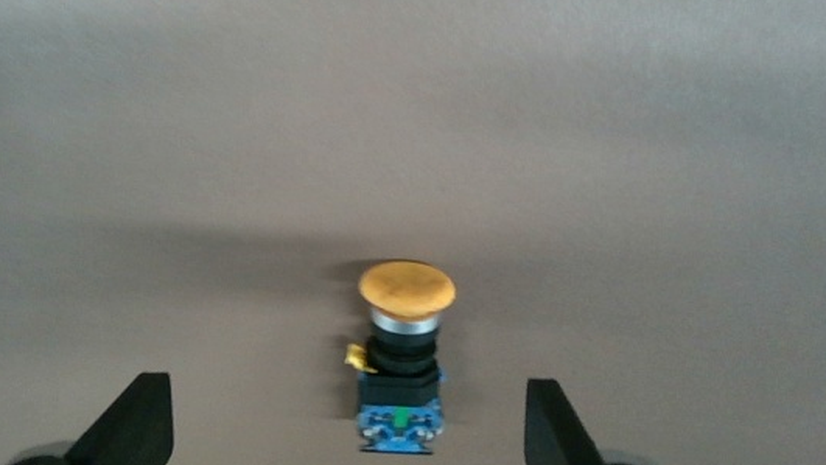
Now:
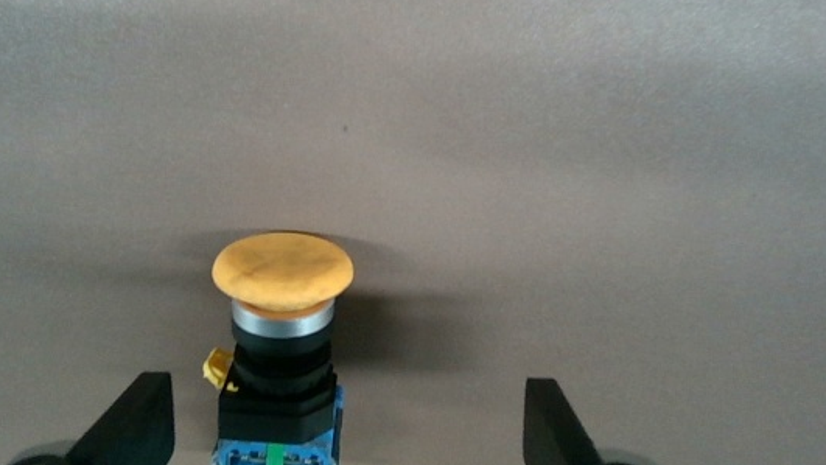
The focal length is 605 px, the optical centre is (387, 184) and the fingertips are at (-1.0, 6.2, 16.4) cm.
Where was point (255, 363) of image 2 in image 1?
[388, 351]
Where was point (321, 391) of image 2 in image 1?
[430, 370]
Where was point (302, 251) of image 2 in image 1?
[418, 275]
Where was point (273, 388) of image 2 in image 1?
[400, 368]
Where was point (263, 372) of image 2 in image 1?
[394, 358]
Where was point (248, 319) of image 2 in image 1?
[384, 321]
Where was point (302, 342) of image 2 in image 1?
[420, 338]
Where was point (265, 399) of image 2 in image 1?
[395, 376]
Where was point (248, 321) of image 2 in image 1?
[384, 322]
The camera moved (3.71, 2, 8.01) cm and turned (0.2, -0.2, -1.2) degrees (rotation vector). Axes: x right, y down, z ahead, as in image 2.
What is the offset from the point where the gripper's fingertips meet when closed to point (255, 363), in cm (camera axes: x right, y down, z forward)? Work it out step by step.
Match in image 1: (388, 351)
Lens distortion: small
Without the rotation = (388, 351) rotated by (-0.2, 0.2, 1.2) degrees = (387, 353)
Disparity in x = 387 - 255 = 132 px
Pixels from centre = 387 - 387 = 0 px
Depth = (focal length * move right - pixels from centre * move ahead) / disparity = (605 * 3.71 - 0 * 8.01) / 132 = (2244.55 - 0) / 132 = 2244.55 / 132 = 17.0 cm
Right of the camera = (x - centre x) * depth / focal length = (255 - 387) * 17.0 / 605 = -3.7 cm
Down from the camera = (y - centre y) * depth / focal length = (363 - 184) * 17.0 / 605 = 5.0 cm
From the fingertips = (right, down, depth) - fingertips = (-3.7, 5.0, 17.0) - (-1.0, 6.2, 16.4) = (-2.7, -1.2, 0.6) cm
If I closed now, would that point be between the fingertips? maybe
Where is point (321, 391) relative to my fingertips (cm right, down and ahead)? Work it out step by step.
Match in image 1: (430, 370)
Lens distortion: small
Without the rotation = (430, 370) rotated by (-0.2, 0.2, 1.2) degrees = (428, 373)
Disparity in x = 428 - 321 = 107 px
Pixels from centre = 428 - 387 = 41 px
Depth = (focal length * move right - pixels from centre * move ahead) / disparity = (605 * 3.71 - 41 * 8.01) / 107 = (2244.55 - 328.41) / 107 = 1916.14 / 107 = 17.9 cm
Right of the camera = (x - centre x) * depth / focal length = (321 - 387) * 17.9 / 605 = -2.0 cm
Down from the camera = (y - centre y) * depth / focal length = (391 - 184) * 17.9 / 605 = 6.1 cm
From the fingertips = (right, down, depth) - fingertips = (-2.0, 6.1, 17.9) - (-1.0, 6.2, 16.4) = (-1.0, -0.1, 1.5) cm
If I closed now, would that point be between the fingertips? maybe
